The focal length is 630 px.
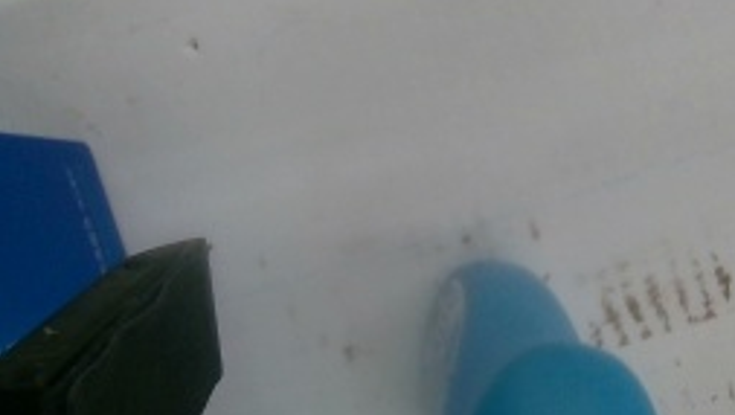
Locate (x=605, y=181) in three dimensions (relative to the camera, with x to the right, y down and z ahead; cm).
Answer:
(11.1, -1.2, 28.4)

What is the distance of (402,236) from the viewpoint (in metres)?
0.29

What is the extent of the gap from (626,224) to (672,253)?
2.7 centimetres

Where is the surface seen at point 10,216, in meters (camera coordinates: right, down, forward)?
(-0.120, 0.003, 0.224)

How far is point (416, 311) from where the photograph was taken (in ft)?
0.96

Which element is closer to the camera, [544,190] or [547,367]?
[547,367]

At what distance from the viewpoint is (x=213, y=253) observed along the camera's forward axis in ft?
0.97

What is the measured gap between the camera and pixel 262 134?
29.2 cm

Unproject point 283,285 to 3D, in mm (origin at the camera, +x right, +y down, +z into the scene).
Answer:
(-38, 36, 296)

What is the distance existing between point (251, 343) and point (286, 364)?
0.062ft

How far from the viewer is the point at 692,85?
27.8 centimetres

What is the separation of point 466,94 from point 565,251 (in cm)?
8.6

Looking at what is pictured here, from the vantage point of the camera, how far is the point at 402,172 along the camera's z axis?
0.29 metres

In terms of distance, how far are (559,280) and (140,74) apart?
0.21 meters

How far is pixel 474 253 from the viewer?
11.42 inches

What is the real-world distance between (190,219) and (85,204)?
43mm

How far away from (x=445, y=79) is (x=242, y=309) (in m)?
0.14

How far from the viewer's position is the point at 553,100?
283 millimetres

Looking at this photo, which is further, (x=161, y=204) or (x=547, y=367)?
(x=161, y=204)

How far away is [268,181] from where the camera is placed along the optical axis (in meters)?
0.29
